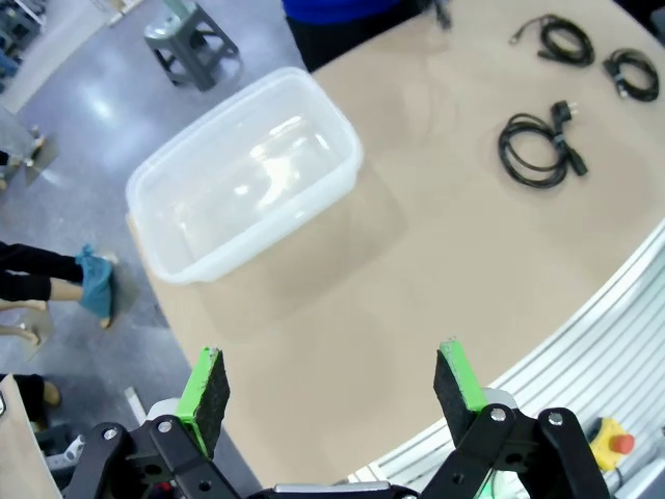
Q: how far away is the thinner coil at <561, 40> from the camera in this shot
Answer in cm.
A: 57.0 cm
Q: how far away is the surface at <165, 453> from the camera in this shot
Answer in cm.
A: 8.0 cm
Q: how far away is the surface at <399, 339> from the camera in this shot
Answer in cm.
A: 51.6 cm
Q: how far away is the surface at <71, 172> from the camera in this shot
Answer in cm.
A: 195.2 cm
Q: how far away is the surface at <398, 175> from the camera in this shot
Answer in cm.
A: 57.0 cm
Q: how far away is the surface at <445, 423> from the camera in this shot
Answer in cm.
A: 60.1 cm
